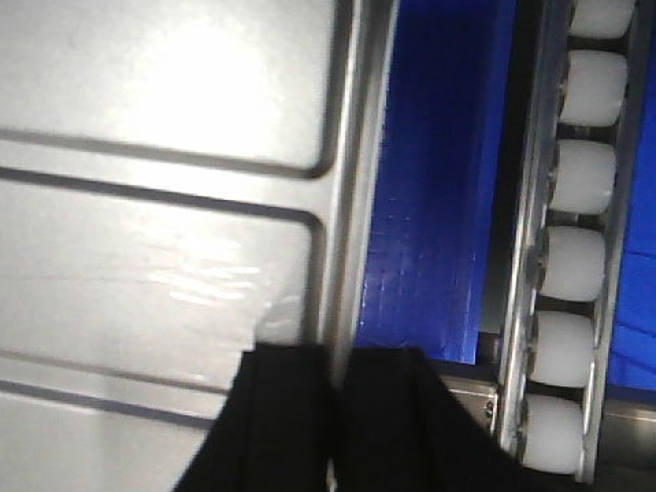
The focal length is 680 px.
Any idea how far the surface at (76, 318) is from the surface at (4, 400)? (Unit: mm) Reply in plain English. Around 25 mm, point to point.
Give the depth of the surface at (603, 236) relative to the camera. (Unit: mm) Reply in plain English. It's 286 mm away.
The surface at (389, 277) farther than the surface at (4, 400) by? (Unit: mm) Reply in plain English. Approximately 258 mm.
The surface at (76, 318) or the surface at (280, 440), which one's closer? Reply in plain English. The surface at (280, 440) sits closer.
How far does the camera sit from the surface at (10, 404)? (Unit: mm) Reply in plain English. The surface at (10, 404) sits about 139 mm away.
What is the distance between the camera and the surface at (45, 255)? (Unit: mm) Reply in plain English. Maybe 130 mm.
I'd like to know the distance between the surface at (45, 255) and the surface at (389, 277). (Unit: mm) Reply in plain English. Estimated: 282 mm.
